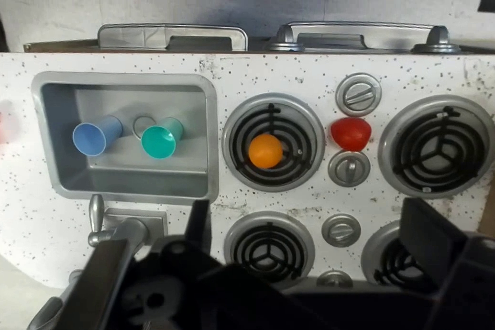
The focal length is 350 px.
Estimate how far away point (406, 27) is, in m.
0.51
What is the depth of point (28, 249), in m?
0.59
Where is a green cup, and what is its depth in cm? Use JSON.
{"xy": [162, 138], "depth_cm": 49.6}
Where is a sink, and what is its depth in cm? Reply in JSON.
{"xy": [212, 138], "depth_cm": 48.3}
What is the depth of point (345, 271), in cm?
53.4
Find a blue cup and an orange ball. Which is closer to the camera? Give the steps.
Blue cup: pixel (96, 136), depth ≈ 50.5 cm
Orange ball: pixel (266, 151), depth ≈ 43.3 cm
Comparison: 43.3 < 50.5
Closer: orange ball
